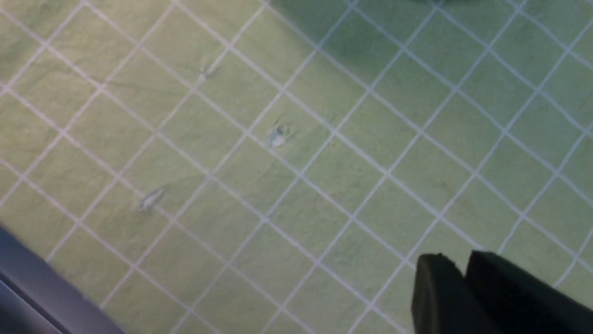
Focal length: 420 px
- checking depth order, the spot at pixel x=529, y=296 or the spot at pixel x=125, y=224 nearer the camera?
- the spot at pixel x=529, y=296
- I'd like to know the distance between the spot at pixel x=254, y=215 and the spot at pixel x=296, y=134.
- 2.5 inches
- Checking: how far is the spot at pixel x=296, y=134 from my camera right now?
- 11.8 inches
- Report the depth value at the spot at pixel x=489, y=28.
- 12.3 inches
